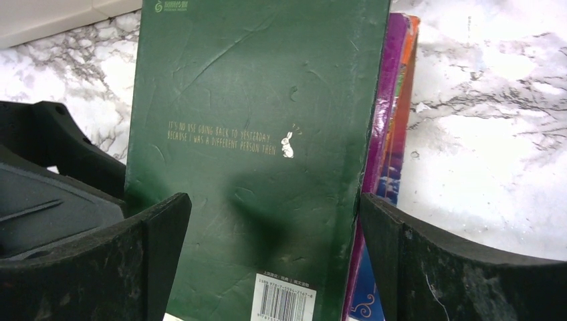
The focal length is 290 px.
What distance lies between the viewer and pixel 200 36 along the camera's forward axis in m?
0.166

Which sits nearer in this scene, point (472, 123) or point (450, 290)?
point (450, 290)

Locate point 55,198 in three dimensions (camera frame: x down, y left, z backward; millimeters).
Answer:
(20, 129, -160)

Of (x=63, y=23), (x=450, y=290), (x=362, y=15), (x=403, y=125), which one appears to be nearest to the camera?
(x=450, y=290)

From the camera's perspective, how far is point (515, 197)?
0.205 metres

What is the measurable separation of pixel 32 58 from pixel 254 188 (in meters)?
0.469

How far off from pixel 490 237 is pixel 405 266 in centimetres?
16.4

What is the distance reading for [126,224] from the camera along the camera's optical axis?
0.098 meters

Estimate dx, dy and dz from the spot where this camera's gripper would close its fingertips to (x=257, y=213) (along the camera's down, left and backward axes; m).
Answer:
(0.010, 0.009, -0.010)

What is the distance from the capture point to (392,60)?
0.495 ft

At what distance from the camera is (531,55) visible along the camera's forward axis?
7.89 inches

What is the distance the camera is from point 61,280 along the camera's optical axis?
0.062m

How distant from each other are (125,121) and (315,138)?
29.3 cm

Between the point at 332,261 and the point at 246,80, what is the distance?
10.7cm

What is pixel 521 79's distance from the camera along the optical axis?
20.3 centimetres

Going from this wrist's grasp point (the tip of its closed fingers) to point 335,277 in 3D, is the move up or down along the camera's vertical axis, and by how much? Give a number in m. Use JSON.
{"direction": "down", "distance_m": 0.041}

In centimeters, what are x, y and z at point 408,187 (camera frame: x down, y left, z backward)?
(2.0, -9.8, -23.1)

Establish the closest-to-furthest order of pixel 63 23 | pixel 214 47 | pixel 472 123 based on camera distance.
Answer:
pixel 214 47 < pixel 472 123 < pixel 63 23

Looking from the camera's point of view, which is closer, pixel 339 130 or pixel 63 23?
pixel 339 130

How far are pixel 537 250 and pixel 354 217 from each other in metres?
0.156

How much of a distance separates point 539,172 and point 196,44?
24.3 centimetres

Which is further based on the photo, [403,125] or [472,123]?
[472,123]

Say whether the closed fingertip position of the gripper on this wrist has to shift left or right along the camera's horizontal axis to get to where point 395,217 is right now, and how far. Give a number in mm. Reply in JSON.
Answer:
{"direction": "right", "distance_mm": 47}

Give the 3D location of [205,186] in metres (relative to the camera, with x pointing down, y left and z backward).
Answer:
(0.014, 0.047, -0.169)

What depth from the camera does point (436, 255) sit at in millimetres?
74

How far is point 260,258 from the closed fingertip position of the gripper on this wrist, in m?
0.037

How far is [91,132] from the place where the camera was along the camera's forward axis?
1.224 ft
